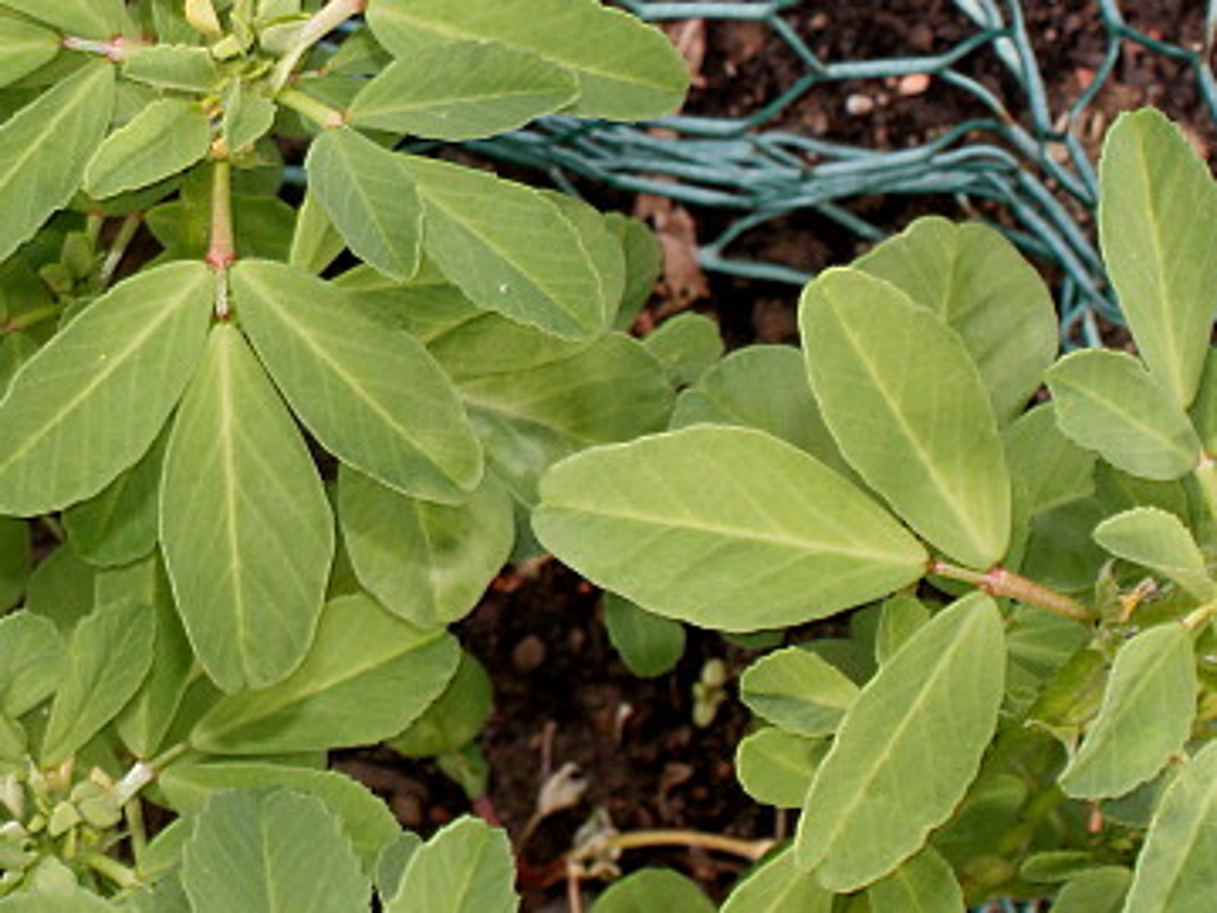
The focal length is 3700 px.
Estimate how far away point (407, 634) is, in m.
0.322
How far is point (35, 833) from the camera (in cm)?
30.8
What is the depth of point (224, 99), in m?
0.289
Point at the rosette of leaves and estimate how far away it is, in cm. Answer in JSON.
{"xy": [187, 116], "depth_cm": 28.7}
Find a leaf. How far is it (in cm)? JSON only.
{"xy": [725, 529], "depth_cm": 28.4}
